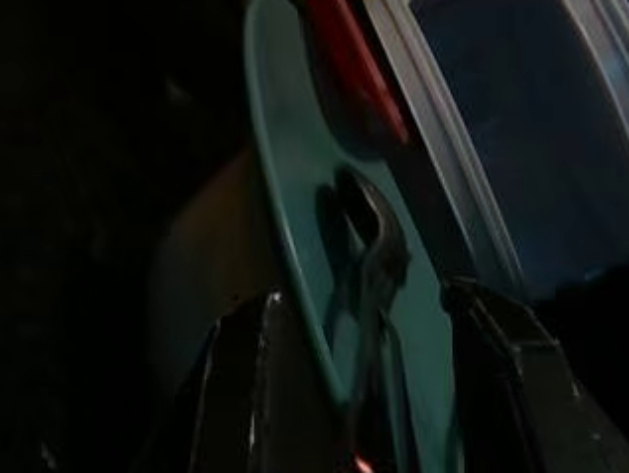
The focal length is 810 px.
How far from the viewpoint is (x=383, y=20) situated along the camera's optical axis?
52.6cm

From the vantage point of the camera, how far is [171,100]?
1.011ft

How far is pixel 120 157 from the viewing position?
0.826 feet

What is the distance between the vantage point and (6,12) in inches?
8.81

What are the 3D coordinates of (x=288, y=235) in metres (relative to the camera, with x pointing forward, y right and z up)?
(0.135, -0.004, 0.000)

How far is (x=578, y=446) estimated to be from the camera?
7.8 centimetres

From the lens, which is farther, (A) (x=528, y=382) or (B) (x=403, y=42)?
(B) (x=403, y=42)

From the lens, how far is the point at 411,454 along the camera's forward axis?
5.22 inches

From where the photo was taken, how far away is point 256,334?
10.0 cm

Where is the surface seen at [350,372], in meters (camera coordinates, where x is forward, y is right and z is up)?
(0.127, 0.006, -0.021)

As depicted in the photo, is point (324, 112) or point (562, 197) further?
point (562, 197)

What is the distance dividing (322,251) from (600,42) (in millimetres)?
371

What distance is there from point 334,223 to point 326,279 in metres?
0.035

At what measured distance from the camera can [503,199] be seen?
19.67 inches

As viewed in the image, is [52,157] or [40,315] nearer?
[40,315]

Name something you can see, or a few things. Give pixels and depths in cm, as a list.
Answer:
- spoon (362, 249): 18.4 cm

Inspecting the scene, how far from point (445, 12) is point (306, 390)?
1.504 ft
